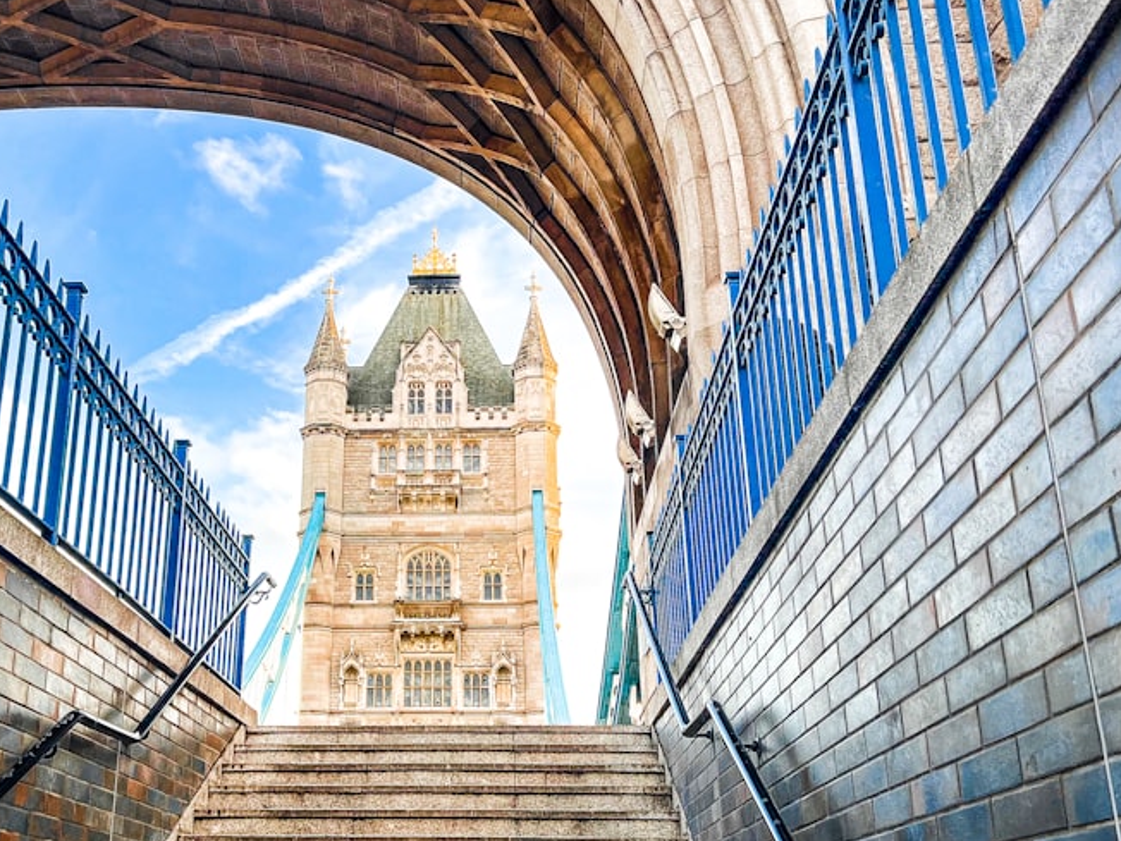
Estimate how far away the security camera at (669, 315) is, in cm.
682.4
